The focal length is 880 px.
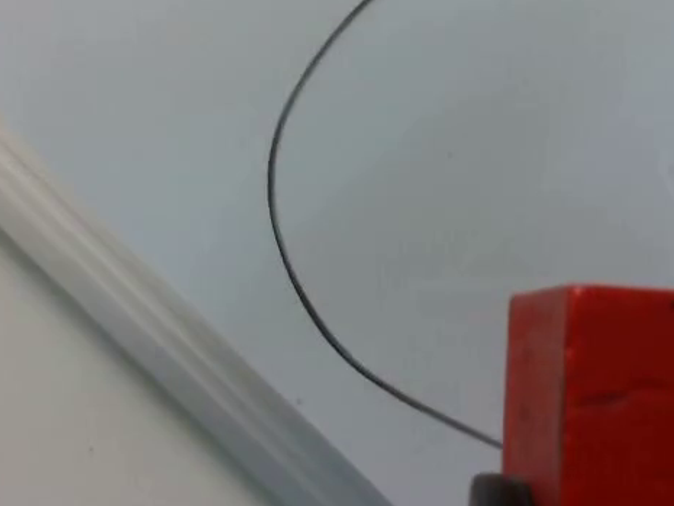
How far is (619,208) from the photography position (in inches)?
7.46

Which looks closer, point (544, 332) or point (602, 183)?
point (544, 332)

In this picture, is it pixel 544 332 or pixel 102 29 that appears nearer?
pixel 544 332

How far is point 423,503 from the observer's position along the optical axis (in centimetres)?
18.5

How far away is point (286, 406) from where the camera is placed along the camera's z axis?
19.0cm

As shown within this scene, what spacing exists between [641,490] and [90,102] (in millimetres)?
154

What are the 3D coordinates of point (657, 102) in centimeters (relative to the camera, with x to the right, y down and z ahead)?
(6.9, -3.2, 19.1)

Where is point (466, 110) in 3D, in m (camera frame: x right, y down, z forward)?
(0.028, -0.031, 0.194)

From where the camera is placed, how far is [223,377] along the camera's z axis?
191 millimetres

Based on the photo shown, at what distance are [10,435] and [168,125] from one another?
0.08m

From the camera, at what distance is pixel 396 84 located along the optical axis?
0.20m

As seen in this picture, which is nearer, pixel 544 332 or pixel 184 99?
pixel 544 332

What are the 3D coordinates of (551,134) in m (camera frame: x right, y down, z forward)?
(0.047, -0.026, 0.192)

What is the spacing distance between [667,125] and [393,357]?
7.7 cm

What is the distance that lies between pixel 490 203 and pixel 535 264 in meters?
0.02

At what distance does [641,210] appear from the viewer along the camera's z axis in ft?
0.62

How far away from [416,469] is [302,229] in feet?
0.19

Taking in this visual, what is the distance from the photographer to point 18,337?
0.660 feet

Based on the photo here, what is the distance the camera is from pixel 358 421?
188 mm

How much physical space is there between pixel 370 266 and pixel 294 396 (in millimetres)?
33

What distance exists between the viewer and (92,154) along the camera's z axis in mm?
199
